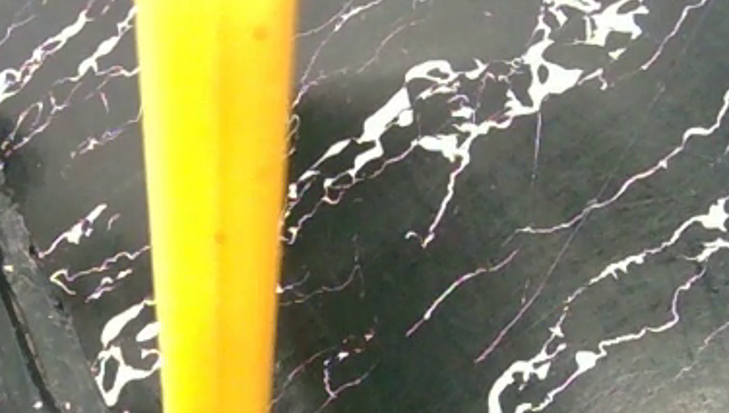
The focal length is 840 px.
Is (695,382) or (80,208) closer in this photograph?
(695,382)

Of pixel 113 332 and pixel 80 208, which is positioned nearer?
pixel 113 332

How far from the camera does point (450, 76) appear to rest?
1.287 feet

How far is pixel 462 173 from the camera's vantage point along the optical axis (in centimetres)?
36.7

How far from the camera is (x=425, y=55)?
40.1 centimetres

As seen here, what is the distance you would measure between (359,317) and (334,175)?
7.1 centimetres

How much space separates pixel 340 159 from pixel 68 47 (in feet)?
0.665

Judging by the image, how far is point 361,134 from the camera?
15.46 inches

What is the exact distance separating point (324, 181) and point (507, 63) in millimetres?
93

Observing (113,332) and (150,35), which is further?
(113,332)

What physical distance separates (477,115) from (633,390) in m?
0.134

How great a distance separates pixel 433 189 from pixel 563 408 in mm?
108

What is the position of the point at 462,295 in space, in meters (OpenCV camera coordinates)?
(0.038, 0.036, 0.342)

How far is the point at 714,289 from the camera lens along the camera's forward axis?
1.032ft

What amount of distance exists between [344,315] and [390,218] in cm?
4.7

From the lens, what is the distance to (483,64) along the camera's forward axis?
0.390 metres

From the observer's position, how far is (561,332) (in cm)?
32.3

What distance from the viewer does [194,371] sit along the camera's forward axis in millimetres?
58

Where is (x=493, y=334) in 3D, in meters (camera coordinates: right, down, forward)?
(0.048, 0.050, 0.330)

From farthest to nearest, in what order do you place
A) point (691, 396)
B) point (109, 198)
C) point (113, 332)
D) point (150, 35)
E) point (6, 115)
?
point (6, 115) → point (109, 198) → point (113, 332) → point (691, 396) → point (150, 35)

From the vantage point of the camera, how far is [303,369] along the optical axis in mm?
348

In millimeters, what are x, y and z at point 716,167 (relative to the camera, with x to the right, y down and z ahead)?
(127, -13, 335)

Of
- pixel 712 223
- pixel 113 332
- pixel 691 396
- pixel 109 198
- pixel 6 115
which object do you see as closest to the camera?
pixel 691 396
